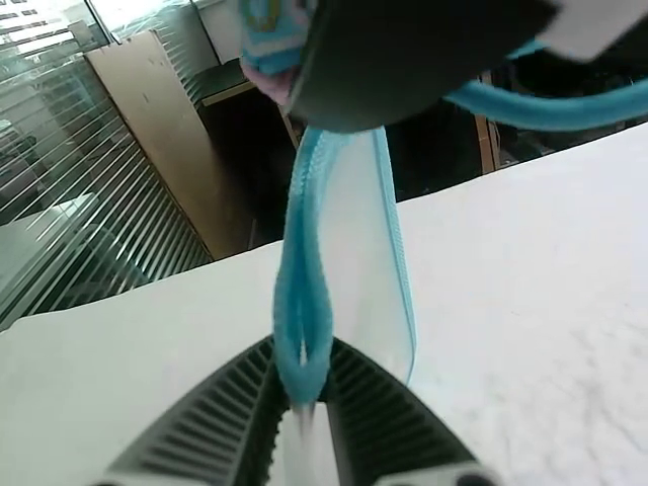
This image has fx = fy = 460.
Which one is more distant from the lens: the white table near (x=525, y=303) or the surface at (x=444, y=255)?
the surface at (x=444, y=255)
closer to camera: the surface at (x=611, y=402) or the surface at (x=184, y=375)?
the surface at (x=611, y=402)
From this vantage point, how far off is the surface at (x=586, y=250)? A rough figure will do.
~364 mm
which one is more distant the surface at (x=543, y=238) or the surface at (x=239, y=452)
the surface at (x=543, y=238)
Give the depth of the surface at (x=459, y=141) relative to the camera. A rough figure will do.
~1282 mm
